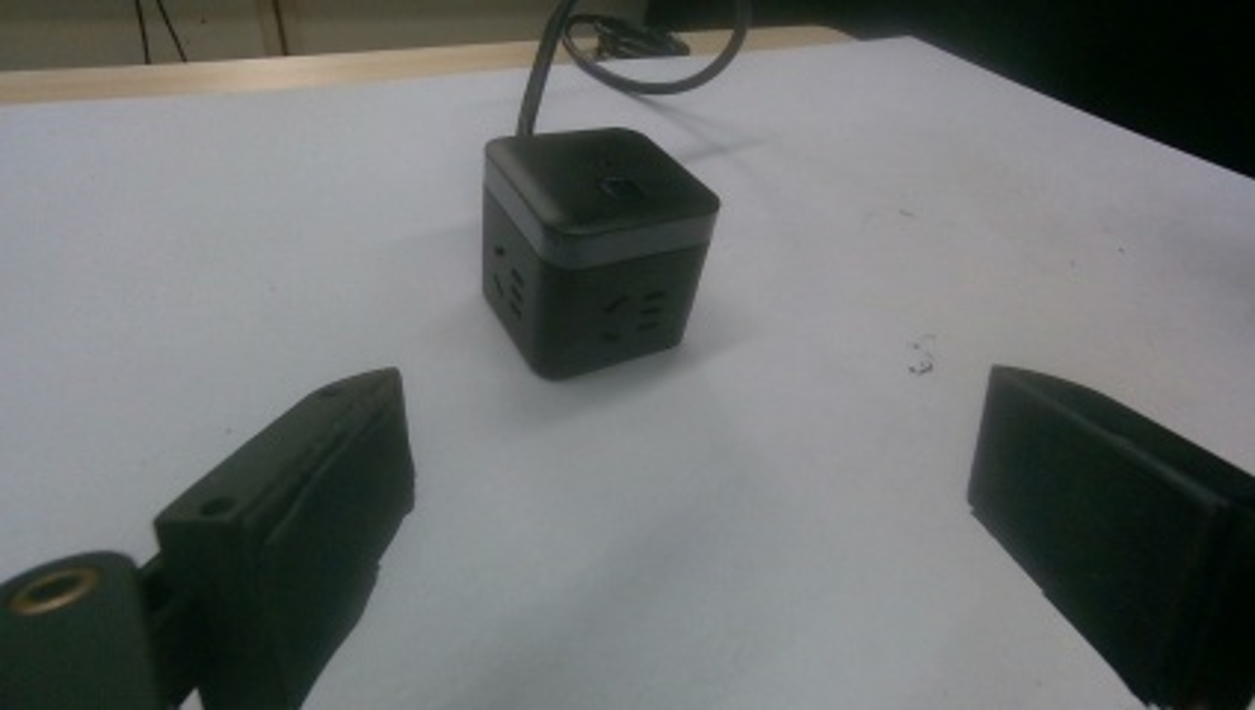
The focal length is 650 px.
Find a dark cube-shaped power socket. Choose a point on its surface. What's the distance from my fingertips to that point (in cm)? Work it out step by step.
Where the fingertips would meet: pixel (682, 397), depth ≈ 11.4 cm
Dark cube-shaped power socket: pixel (599, 214), depth ≈ 18.1 cm
Forward = object depth − fingertip depth = 18.1 − 11.4 = 6.7 cm
Right of the fingertips ≈ -1.8 cm
Down from the fingertips ≈ -4.7 cm
Total distance = √(forward² + right² + down²) = √(6.7² + (-1.8)² + (-4.7)²) = 8.4 cm
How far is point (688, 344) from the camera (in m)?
0.23
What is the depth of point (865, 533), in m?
0.18
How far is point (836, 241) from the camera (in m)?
0.31
